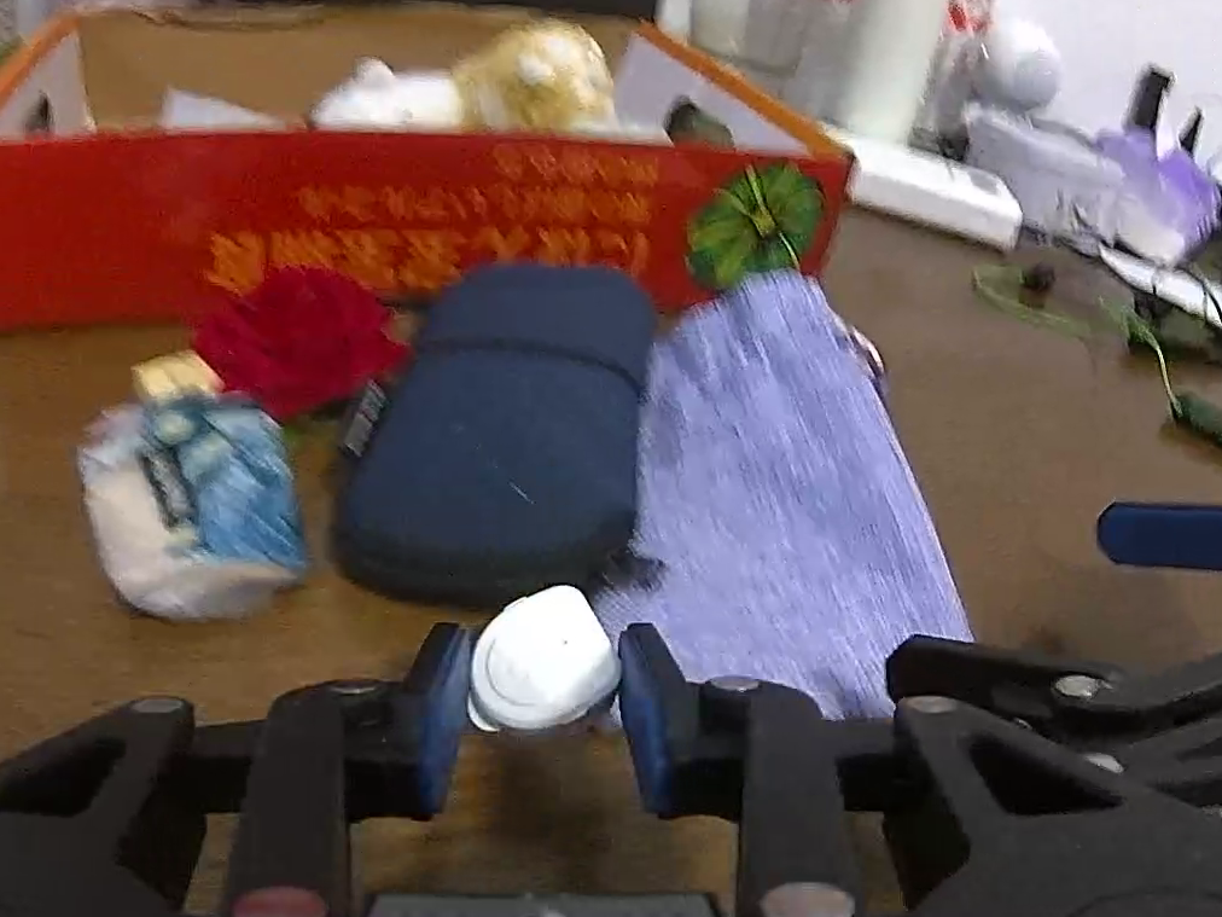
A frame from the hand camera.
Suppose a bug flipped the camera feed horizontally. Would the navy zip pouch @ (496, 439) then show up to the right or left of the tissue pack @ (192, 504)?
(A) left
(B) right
A
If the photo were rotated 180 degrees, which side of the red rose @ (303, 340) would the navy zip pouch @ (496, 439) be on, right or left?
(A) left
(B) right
A
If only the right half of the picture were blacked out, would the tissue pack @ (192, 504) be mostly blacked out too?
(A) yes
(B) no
B
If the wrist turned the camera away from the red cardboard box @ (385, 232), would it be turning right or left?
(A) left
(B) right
B
